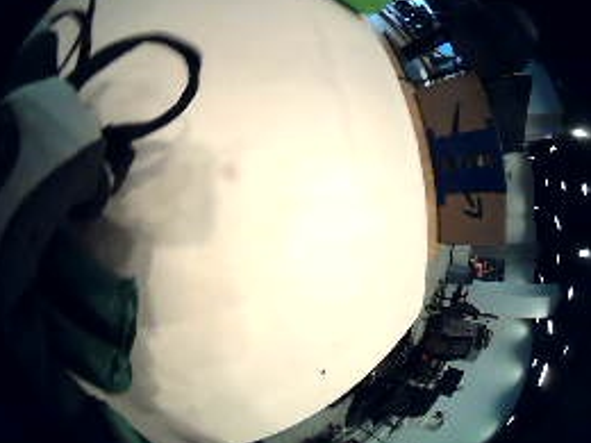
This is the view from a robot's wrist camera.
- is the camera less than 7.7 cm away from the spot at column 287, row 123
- Yes.
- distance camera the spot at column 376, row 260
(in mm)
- 104 mm.
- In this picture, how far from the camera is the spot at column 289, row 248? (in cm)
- 6.4 cm.
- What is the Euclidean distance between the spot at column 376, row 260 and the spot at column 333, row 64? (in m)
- 0.118 m.
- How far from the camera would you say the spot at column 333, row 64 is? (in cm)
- 7.5 cm.
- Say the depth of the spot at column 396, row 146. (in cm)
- 11.8 cm.
